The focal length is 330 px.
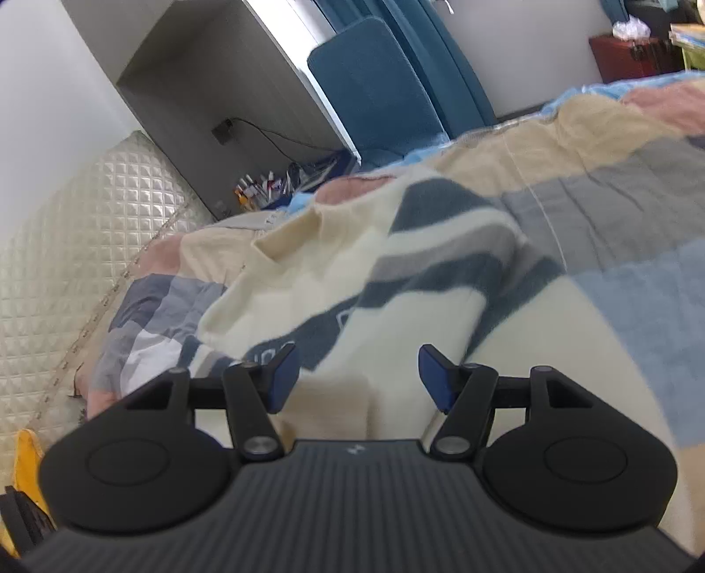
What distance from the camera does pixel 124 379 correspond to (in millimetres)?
466

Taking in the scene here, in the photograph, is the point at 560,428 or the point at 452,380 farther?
the point at 452,380

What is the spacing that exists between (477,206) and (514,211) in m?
0.064

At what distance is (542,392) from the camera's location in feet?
0.237

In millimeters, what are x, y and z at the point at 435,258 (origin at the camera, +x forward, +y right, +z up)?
(304, 74, 14)

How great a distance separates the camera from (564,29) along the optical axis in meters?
1.277

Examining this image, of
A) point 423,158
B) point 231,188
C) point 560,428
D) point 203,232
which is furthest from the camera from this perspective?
point 231,188

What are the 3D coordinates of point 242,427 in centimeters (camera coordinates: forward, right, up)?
(6.2, -2.5, -3.3)

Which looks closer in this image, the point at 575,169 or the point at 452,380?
the point at 452,380

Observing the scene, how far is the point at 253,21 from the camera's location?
947 mm

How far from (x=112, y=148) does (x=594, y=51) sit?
2501 mm

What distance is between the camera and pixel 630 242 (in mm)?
215

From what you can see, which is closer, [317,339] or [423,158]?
[317,339]

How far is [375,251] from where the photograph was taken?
1.385 feet

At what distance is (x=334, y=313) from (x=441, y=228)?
0.156 metres

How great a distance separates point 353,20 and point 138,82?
1.282 m

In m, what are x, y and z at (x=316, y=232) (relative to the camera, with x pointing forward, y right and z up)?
(0.497, -0.062, 0.062)

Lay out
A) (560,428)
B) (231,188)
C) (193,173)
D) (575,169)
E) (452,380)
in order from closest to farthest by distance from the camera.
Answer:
(560,428) → (452,380) → (575,169) → (193,173) → (231,188)

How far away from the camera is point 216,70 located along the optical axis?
1.116 m

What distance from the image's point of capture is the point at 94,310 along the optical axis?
0.680 m

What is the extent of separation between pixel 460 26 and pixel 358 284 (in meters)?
1.952

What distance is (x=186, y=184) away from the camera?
106.0 centimetres

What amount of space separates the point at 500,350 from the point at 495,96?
2105 mm
